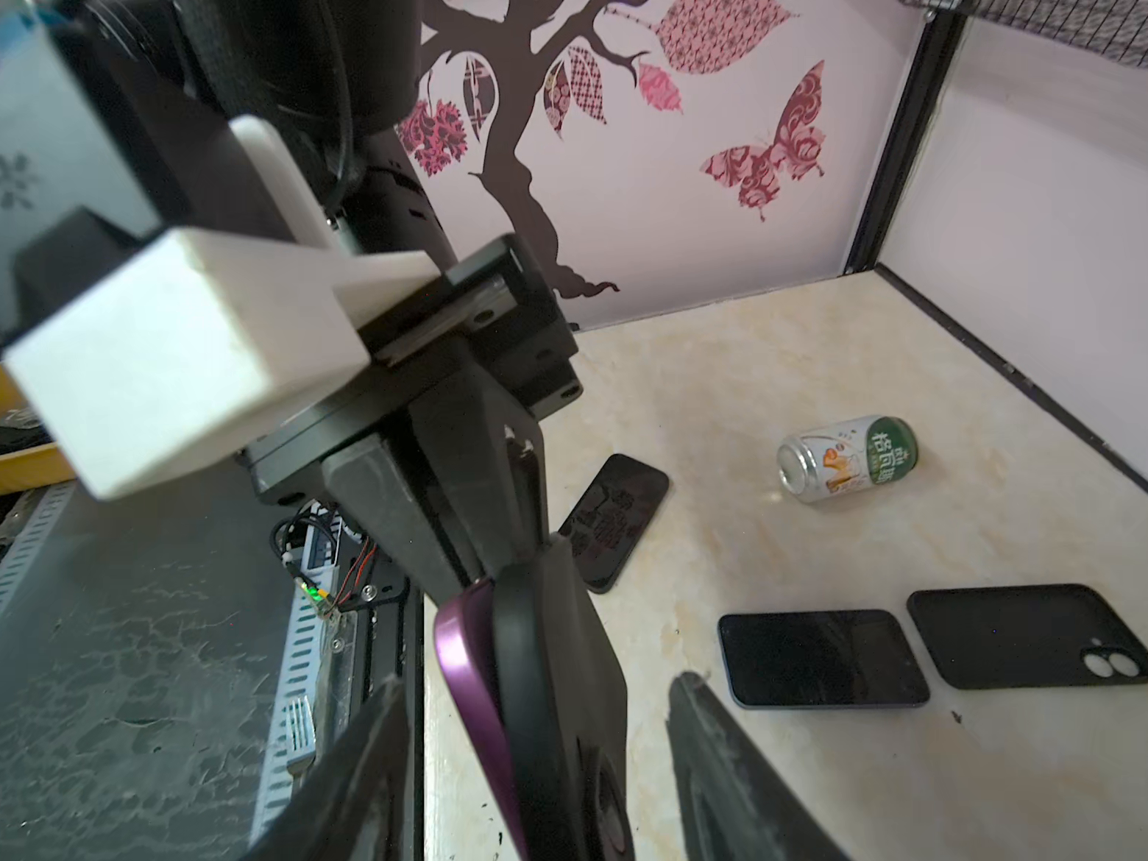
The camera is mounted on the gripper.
Input: How far back from the lens is the black phone case at column 1015, row 636 in cm? No need to be exact. Number only.
Output: 40
Input: How far back from the lens is the purple phone at column 466, row 617 in cm? No need to be exact. Number only.
Output: 10
Input: How far back from the lens is the dark phone at column 829, row 657 in cm? No need to be exact. Number only.
Output: 40
